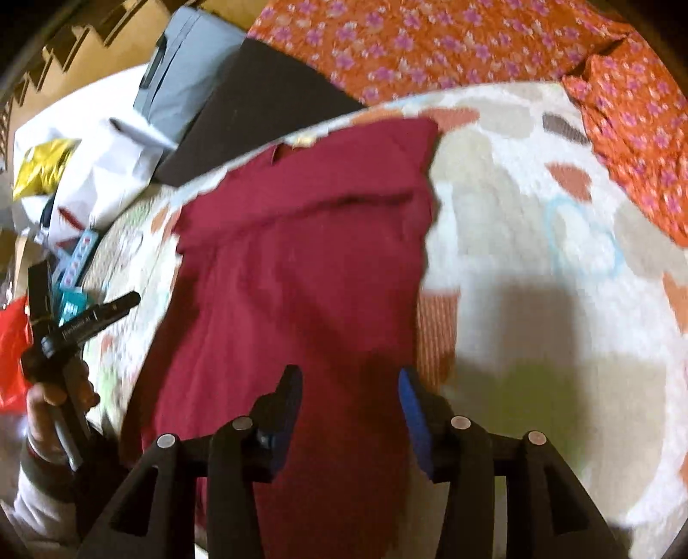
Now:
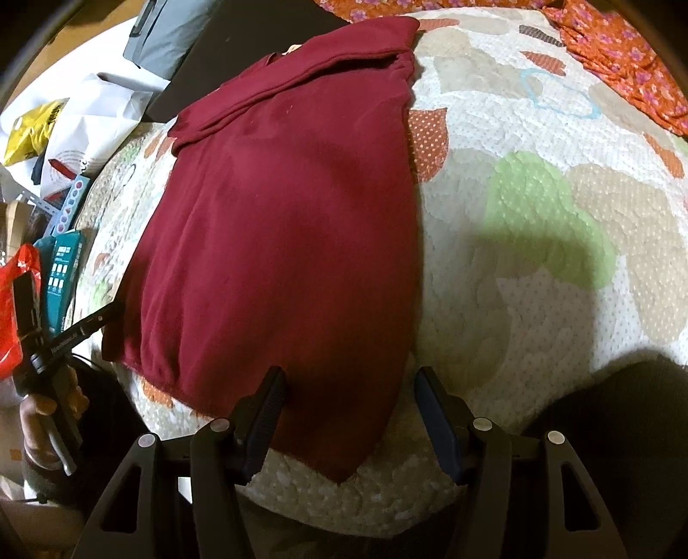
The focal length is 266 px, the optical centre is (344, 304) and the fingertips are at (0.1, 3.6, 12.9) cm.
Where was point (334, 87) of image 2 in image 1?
[342, 231]
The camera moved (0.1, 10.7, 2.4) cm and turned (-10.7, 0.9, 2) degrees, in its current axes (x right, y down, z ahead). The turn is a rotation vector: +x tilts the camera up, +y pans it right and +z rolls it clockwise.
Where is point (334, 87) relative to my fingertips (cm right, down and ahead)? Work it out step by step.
In image 1: (342, 231)
Lens distortion: too large to triangulate
Depth ≈ 19.8 cm
Right of the camera ≈ -1.1 cm
Down from the camera ≈ -21.5 cm
From the fingertips = (right, down, depth) - fingertips = (-1.1, -21.5, 19.8) - (0.1, 3.6, 12.9) = (-1.2, -25.1, 6.9) cm
Would the fingertips close on that exact spot? no
